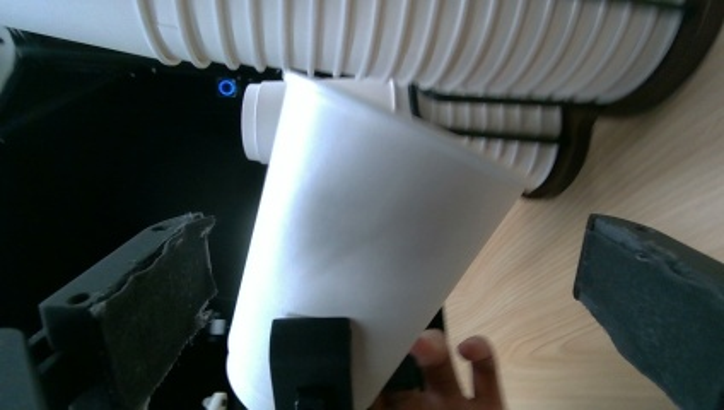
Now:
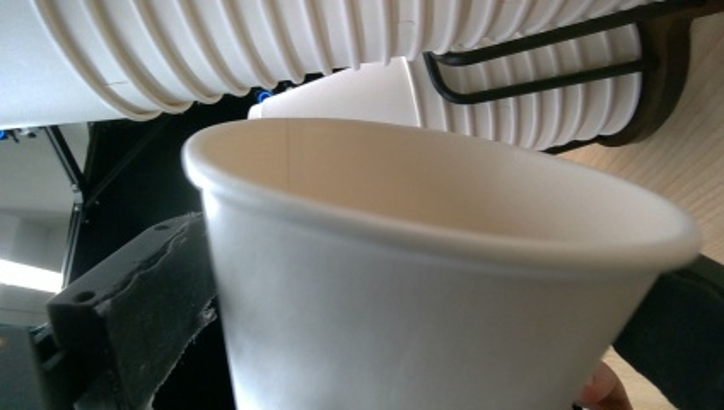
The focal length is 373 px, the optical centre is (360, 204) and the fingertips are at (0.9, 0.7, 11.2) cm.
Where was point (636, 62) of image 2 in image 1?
[556, 138]
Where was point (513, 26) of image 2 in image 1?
[483, 83]
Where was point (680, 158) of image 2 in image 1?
[570, 217]
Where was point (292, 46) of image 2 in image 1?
[322, 43]
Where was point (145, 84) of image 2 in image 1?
[190, 34]
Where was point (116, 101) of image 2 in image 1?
[157, 41]
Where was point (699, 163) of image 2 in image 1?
[579, 224]
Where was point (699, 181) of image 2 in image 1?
[575, 239]
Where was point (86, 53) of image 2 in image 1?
out of view
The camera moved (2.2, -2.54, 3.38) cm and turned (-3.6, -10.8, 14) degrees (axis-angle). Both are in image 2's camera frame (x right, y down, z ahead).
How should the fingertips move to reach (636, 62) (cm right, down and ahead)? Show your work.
In image 1: (556, 138)
Lens distortion: small
Without the rotation = (556, 138) rotated by (3.6, 10.8, -14) degrees = (632, 42)
Parallax in y = 42 - 62 = -20 px
Pixels from centre = 42 - 204 = -162 px
Depth = (focal length * move down - pixels from centre * move ahead) / parallax = (373 * (-2.54) - (-162) * 3.38) / (-20) = (-947.42 - (-547.56)) / (-20) = -399.86 / (-20) = 20.0 cm
Right of the camera ≈ 15.0 cm
Down from the camera ≈ -7.7 cm
Offset = (right, down, depth) - fingertips = (15.0, -7.7, 20.0) - (0.9, 0.7, 11.2) = (14.1, -8.4, 8.8) cm
Would the fingertips close on that exact spot? no
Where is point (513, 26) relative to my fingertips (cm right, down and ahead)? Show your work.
In image 1: (483, 83)
Lens distortion: small
Without the rotation = (483, 83) rotated by (3.6, 10.8, -14) degrees = (530, 8)
Parallax in y = 8 - 26 = -18 px
Pixels from centre = 8 - 204 = -196 px
Depth = (focal length * move down - pixels from centre * move ahead) / parallax = (373 * (-2.54) - (-196) * 3.38) / (-18) = (-947.42 - (-662.48)) / (-18) = -284.94 / (-18) = 15.8 cm
Right of the camera = (x - centre x) * depth / focal length = (513 - 360) * 15.8 / 373 = 6.5 cm
Down from the camera = (y - centre y) * depth / focal length = (26 - 204) * 15.8 / 373 = -7.5 cm
Offset = (right, down, depth) - fingertips = (6.5, -7.5, 15.8) - (0.9, 0.7, 11.2) = (5.6, -8.2, 4.6) cm
Would the fingertips close on that exact spot? no
